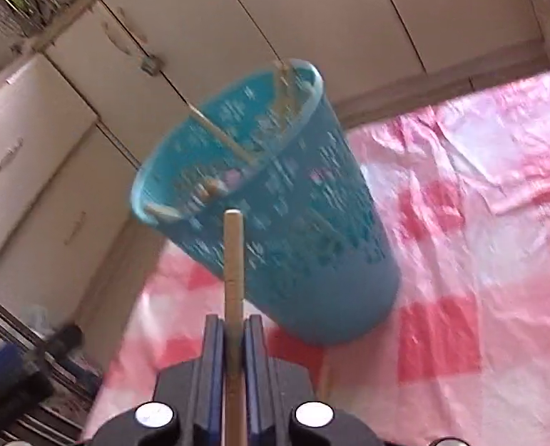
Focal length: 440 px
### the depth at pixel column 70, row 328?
It's about 25 cm away.

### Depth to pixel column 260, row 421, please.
The depth is 8 cm.

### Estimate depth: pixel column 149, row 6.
114 cm, roughly.

